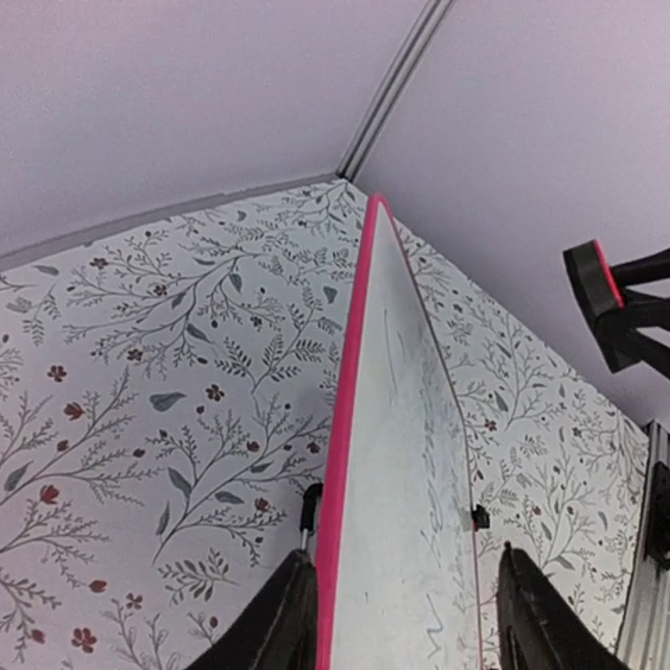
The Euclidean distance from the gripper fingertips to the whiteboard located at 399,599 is 9.6 cm.
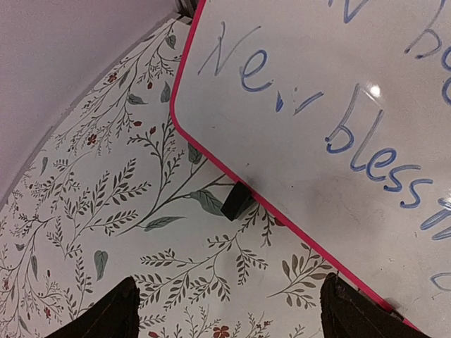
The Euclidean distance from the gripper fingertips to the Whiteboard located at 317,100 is 11.1 cm.
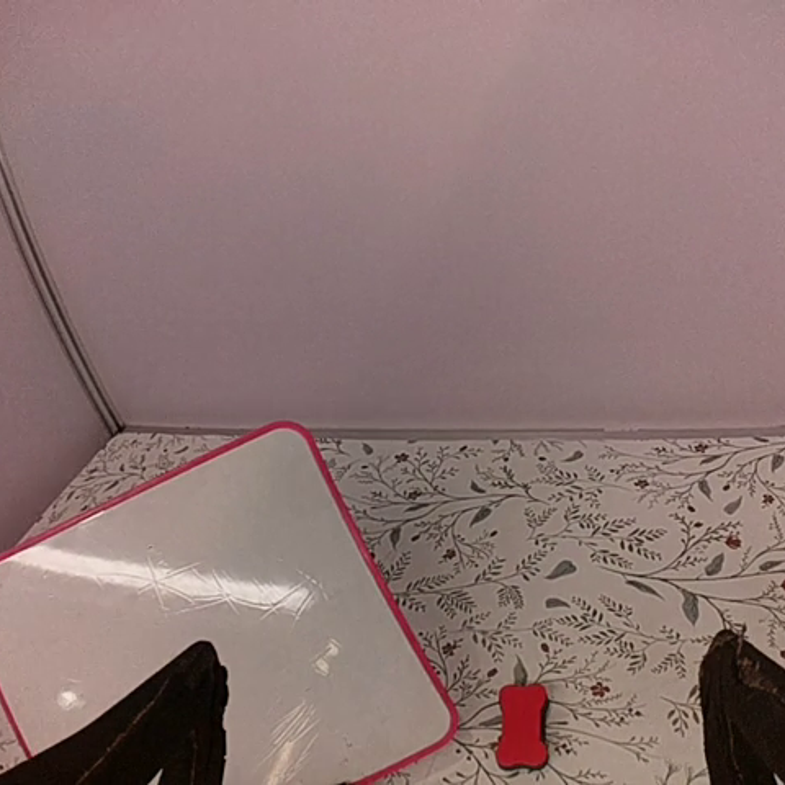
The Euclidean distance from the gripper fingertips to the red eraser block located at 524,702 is 35.2 cm.
